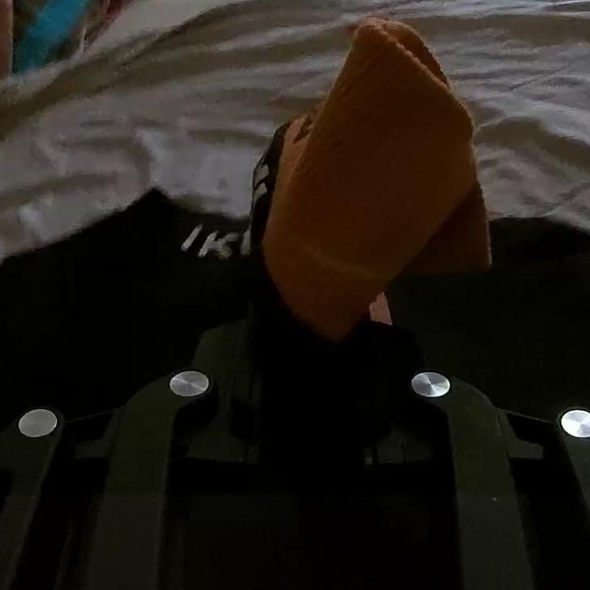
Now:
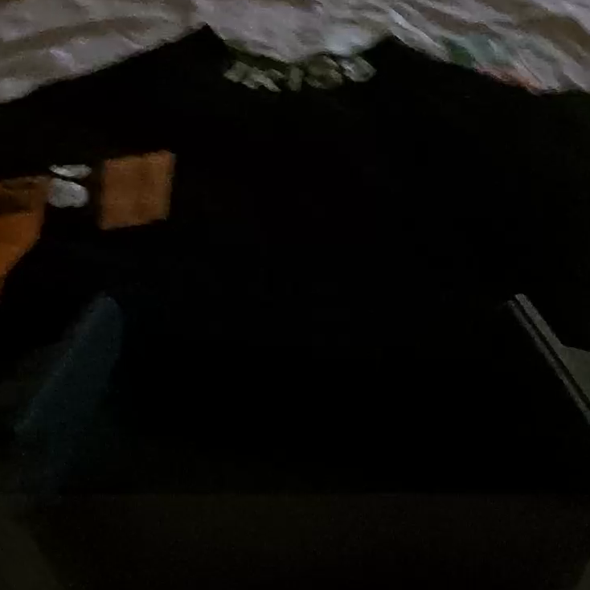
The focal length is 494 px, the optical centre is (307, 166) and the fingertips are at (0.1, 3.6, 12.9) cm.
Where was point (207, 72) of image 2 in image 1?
[161, 244]
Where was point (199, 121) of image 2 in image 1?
[160, 306]
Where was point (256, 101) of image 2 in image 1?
[210, 273]
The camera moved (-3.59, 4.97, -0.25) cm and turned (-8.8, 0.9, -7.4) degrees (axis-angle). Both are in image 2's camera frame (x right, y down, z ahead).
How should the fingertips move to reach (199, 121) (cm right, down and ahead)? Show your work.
In image 1: (160, 306)
Lens distortion: too large to triangulate
Estimated depth ≈ 28.4 cm
Right of the camera = (x − centre x) × depth / focal length = (199 − 307) × 28.4 / 494 = -6.2 cm
Down from the camera = (y − centre y) × depth / focal length = (121 − 166) × 28.4 / 494 = -2.6 cm
From the fingertips = (right, down, depth) − fingertips = (-6.2, -2.6, 28.4) − (0.1, 3.6, 12.9) = (-6.3, -6.2, 15.5) cm
If I closed now, would that point be between the fingertips? no
